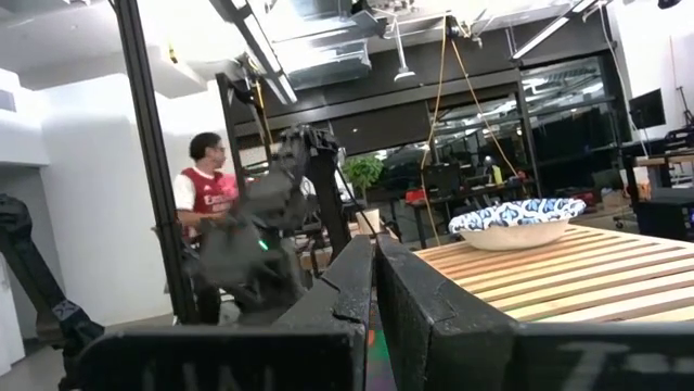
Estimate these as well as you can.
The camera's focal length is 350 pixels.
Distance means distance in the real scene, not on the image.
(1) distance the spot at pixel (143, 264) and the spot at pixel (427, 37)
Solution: 4.45m
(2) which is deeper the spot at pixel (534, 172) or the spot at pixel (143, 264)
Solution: the spot at pixel (534, 172)
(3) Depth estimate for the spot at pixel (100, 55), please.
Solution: 3.57m
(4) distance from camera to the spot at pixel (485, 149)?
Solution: 4.83m
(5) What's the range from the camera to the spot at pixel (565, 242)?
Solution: 0.46m
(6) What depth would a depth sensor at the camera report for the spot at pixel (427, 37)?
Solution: 4.77m
